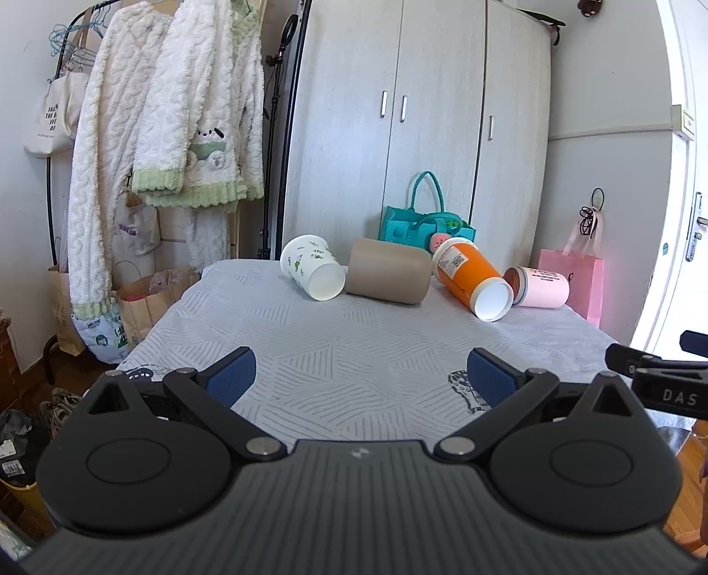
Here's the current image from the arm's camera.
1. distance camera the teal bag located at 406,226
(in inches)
around 37.2 inches
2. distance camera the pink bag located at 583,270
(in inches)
around 34.3 inches
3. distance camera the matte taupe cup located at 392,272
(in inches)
around 15.9 inches
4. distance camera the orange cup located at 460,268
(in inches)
around 17.3 inches
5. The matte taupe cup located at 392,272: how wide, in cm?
around 10.2 centimeters
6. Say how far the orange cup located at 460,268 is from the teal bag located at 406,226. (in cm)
around 52.4 centimeters
